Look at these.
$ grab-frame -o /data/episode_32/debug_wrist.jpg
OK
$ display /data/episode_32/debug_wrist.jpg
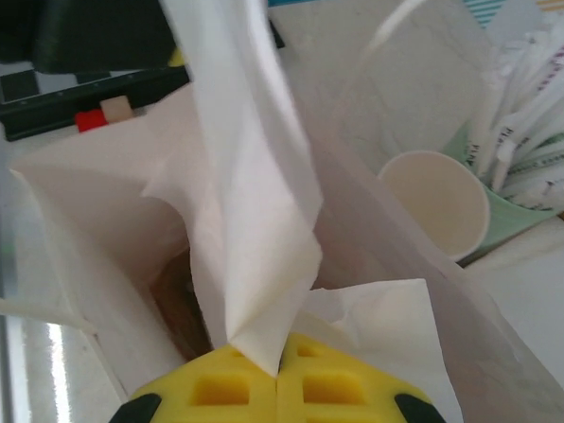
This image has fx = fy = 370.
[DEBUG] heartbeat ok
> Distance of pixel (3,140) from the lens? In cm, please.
42.6
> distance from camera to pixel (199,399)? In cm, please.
6.7
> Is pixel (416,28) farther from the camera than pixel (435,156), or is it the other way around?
pixel (416,28)
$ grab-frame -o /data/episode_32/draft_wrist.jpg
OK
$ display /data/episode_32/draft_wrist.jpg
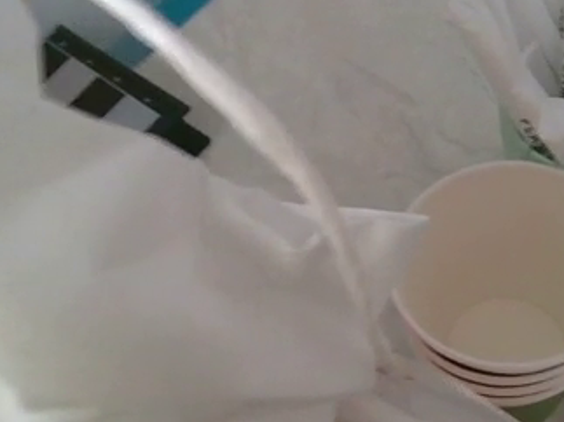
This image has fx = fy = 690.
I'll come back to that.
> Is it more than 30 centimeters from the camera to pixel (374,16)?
Yes
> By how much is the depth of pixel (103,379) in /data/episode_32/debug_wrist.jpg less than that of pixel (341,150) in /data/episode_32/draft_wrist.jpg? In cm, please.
16.4
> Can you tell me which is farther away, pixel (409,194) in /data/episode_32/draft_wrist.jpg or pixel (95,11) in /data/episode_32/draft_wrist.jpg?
pixel (95,11) in /data/episode_32/draft_wrist.jpg
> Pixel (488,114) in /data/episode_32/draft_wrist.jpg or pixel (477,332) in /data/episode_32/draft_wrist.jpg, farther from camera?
pixel (488,114) in /data/episode_32/draft_wrist.jpg
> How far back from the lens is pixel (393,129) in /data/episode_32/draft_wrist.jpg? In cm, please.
50.1
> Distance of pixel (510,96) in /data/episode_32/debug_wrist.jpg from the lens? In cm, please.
26.6
